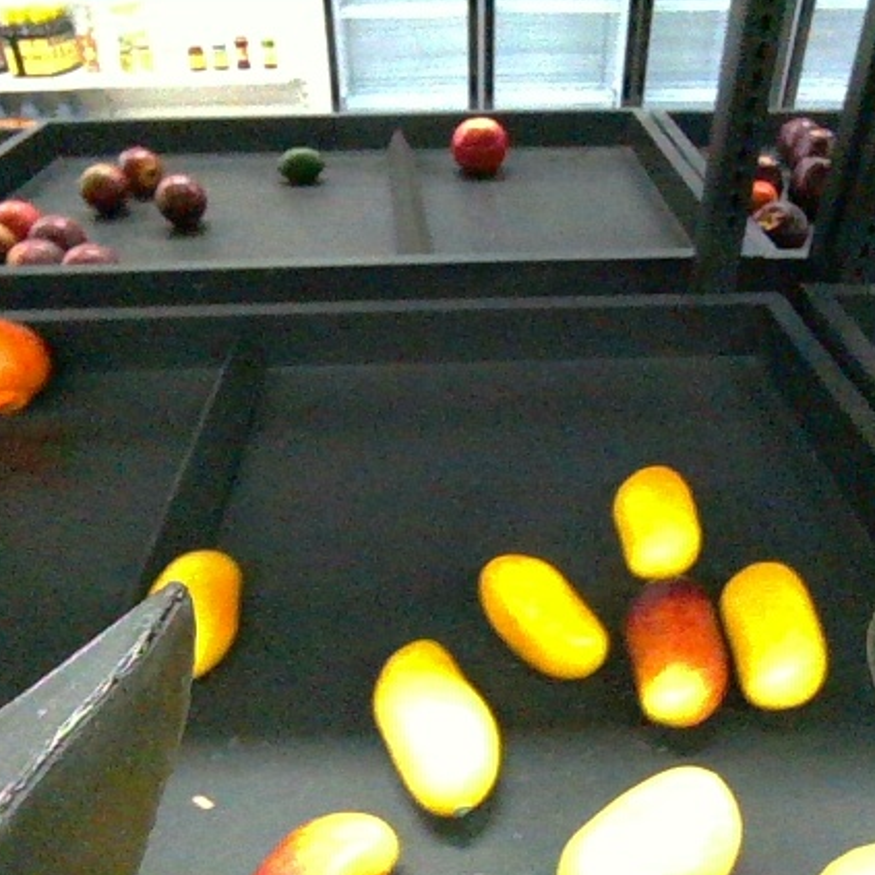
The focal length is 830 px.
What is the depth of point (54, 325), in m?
0.893
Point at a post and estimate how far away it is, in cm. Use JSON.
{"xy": [741, 92], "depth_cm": 82.9}
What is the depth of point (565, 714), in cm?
55.8
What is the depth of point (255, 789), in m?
0.514
